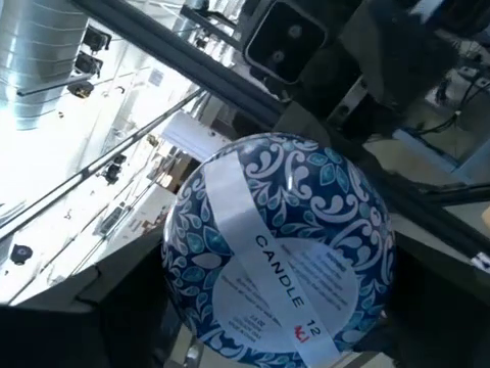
Prompt: does the blue-and-white patterned candle jar located at 276,260 fall within 10 mm of gripper tips
Response: nope

